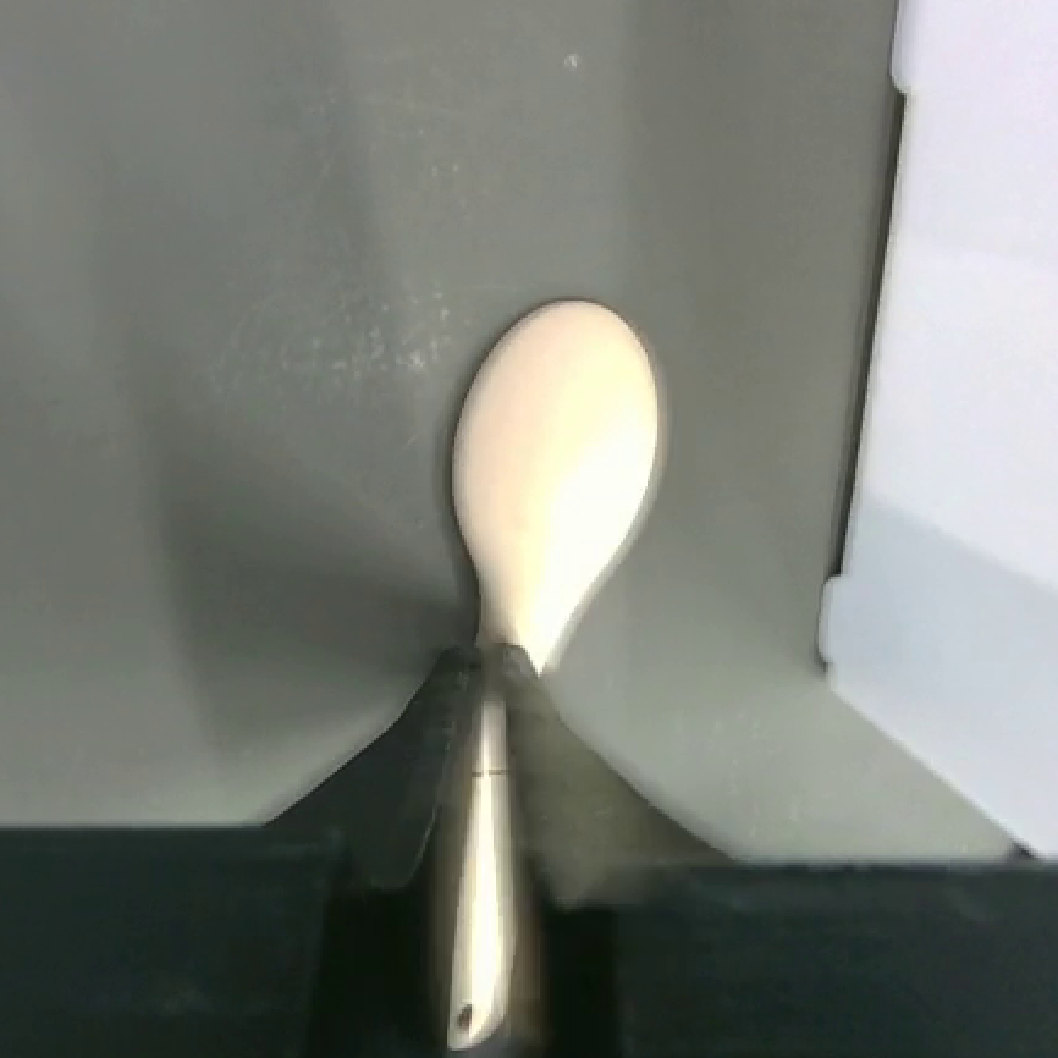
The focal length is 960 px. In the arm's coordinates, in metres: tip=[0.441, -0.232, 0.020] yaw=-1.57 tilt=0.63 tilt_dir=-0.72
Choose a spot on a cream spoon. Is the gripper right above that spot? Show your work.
Cream spoon: pixel (558, 460)
Where the gripper would land: (472, 660)
Offset right in the image ≈ 0.009 m
Offset up in the image ≈ 0.035 m
Image right, in the arm's axes = (cos(yaw), sin(yaw)) = (cos(-1.57), sin(-1.57)) = (0.001, -1.000)
Image up, in the arm's axes = (-sin(yaw), cos(yaw)) = (1.000, 0.001)
Move = offset right × image right + offset up × image up = 0.009 × (0.001, -1.000) + 0.035 × (1.000, 0.001) = (0.035, -0.009) m
Target = tip + move = (0.441, -0.232) + (0.035, -0.009) = (0.476, -0.241) m
Length of the move = √(0.035² + (-0.009)²) = 0.036 m
Lined up (within 0.02 m)? 0.036 ≥ 0.02, so no
